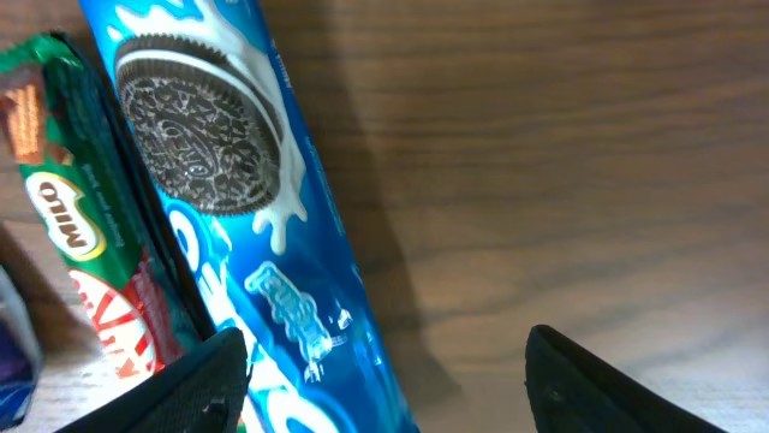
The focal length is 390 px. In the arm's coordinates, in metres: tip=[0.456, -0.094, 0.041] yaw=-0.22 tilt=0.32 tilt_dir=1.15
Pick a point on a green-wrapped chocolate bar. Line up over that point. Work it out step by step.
Green-wrapped chocolate bar: pixel (60, 134)
Spot straight below the gripper: (375, 317)
Error right in the image ≈ -0.089 m
Error up in the image ≈ 0.056 m
Image right, in the arm's axes = (cos(yaw), sin(yaw)) = (cos(-0.22), sin(-0.22)) = (0.976, -0.218)
Image up, in the arm's axes = (-sin(yaw), cos(yaw)) = (0.218, 0.976)
Move = error right * image right + error up * image up = -0.089 * (0.976, -0.218) + 0.056 * (0.218, 0.976) = (-0.075, 0.074) m
Target = tip + move = (0.456, -0.094) + (-0.075, 0.074) = (0.381, -0.020) m
Length of the move = sqrt((-0.075)^2 + 0.074^2) = 0.105 m
Lined up before the move (within 0.02 m)? 0.105 >= 0.02, so no
